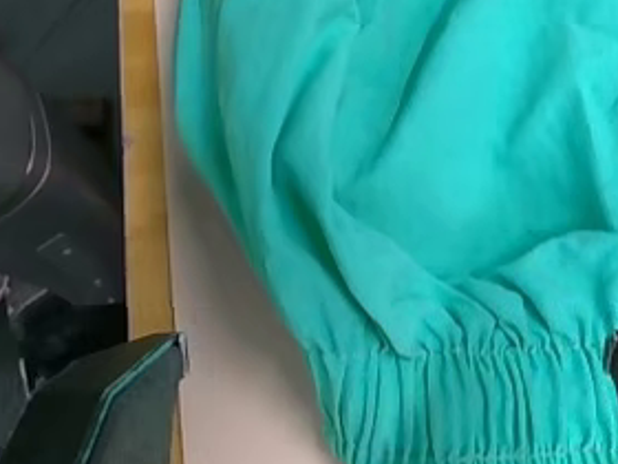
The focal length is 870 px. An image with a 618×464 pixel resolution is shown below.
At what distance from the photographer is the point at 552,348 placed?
0.141m

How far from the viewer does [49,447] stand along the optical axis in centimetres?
7.2

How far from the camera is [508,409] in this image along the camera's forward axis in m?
0.139

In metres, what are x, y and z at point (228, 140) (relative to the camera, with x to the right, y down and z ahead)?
(-0.014, -0.016, 0.158)

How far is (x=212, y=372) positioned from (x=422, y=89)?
6.8 centimetres

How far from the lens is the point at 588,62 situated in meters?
0.166

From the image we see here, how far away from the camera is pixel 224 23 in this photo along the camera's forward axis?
6.80 inches

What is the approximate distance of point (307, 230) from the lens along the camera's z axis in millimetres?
149

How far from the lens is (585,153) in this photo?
159mm

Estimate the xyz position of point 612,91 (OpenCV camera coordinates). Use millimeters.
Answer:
(58, -27, 162)

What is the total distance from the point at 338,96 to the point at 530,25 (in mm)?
45

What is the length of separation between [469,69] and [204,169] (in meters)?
0.056

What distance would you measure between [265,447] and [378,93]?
7.5 centimetres

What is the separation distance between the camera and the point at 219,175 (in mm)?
159

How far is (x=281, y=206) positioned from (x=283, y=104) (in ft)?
0.066

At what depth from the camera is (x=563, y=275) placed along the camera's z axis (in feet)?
0.476

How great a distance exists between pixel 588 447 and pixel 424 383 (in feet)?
0.093

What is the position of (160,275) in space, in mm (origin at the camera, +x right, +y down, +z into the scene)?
(-26, 8, 154)
